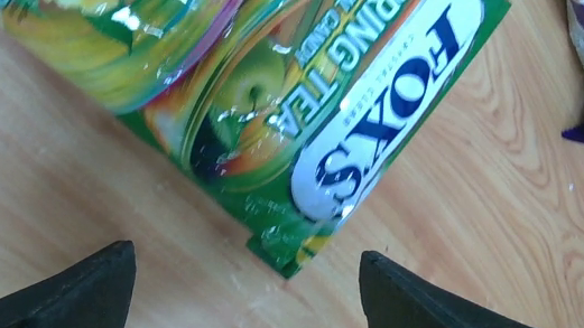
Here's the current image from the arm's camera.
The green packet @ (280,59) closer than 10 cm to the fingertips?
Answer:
Yep
